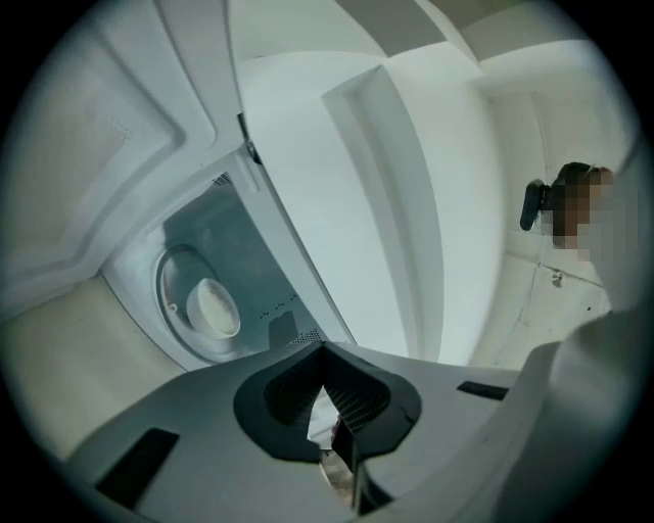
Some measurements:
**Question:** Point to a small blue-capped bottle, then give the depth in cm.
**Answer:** This photo doesn't show any small blue-capped bottle.

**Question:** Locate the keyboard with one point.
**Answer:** There isn't a keyboard in this view.

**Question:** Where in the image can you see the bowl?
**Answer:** (213, 306)

